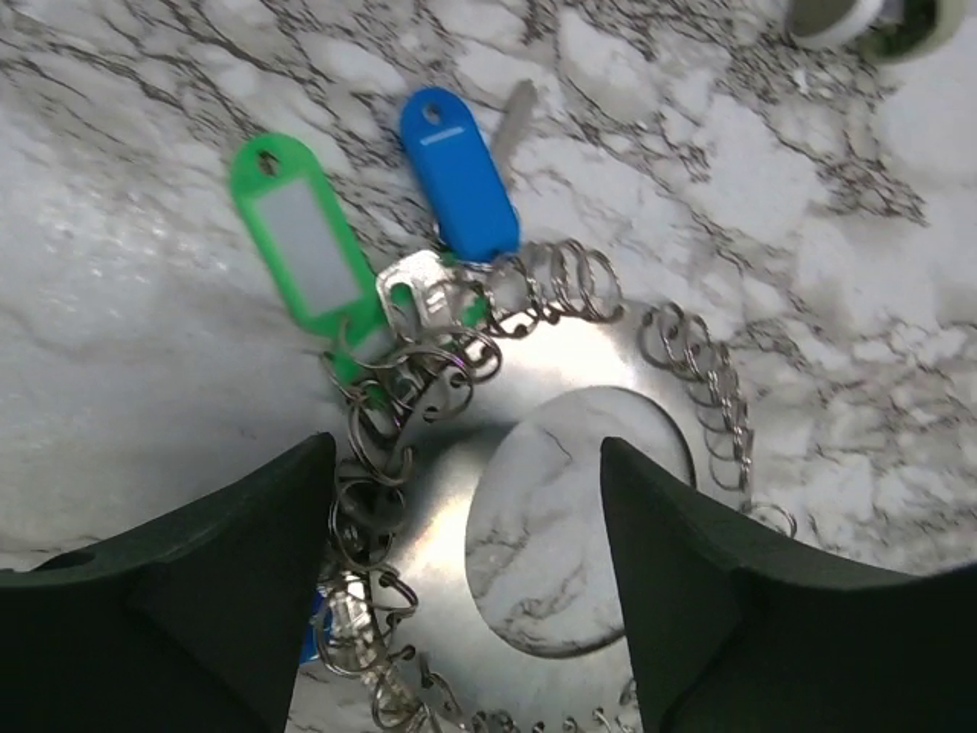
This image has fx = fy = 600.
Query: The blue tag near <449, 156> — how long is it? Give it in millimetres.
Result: 45 mm.
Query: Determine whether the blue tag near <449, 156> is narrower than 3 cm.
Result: Yes.
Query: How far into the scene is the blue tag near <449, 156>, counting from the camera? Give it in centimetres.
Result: 14.9 cm.
